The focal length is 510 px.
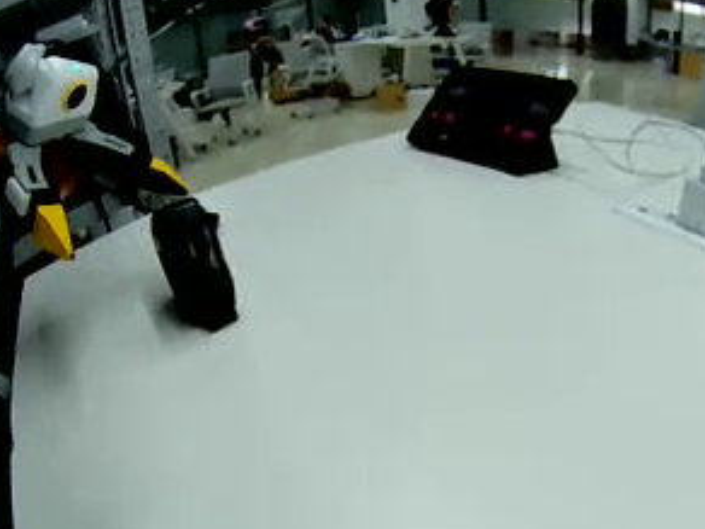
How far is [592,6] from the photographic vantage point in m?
5.029

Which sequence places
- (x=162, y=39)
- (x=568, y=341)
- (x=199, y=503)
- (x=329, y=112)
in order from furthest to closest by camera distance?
1. (x=162, y=39)
2. (x=329, y=112)
3. (x=568, y=341)
4. (x=199, y=503)

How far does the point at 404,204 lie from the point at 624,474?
1.218 ft

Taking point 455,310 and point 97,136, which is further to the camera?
point 97,136

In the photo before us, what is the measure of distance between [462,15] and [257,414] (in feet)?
20.583

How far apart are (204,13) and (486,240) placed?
19.915 feet

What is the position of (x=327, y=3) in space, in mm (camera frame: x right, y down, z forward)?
(-418, -3267, 5784)

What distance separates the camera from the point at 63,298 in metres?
0.511

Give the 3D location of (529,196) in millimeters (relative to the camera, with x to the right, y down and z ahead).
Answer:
(180, -76, 510)

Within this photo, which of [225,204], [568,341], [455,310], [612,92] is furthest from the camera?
[612,92]

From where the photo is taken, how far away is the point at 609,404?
243mm

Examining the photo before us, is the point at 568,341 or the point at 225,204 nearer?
the point at 568,341

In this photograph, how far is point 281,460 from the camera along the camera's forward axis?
0.252 m

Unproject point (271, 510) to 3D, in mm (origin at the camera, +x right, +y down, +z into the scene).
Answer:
(-42, 116, 224)

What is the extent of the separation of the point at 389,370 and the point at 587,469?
5.13 inches

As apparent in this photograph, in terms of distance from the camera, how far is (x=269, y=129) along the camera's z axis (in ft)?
14.211

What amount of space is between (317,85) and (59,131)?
16.026 feet

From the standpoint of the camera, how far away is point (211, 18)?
540.6 centimetres

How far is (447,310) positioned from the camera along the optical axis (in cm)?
34.4

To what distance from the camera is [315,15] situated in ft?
18.999

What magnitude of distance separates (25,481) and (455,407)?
0.943 feet

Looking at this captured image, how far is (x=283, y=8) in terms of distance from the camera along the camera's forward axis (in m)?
5.668
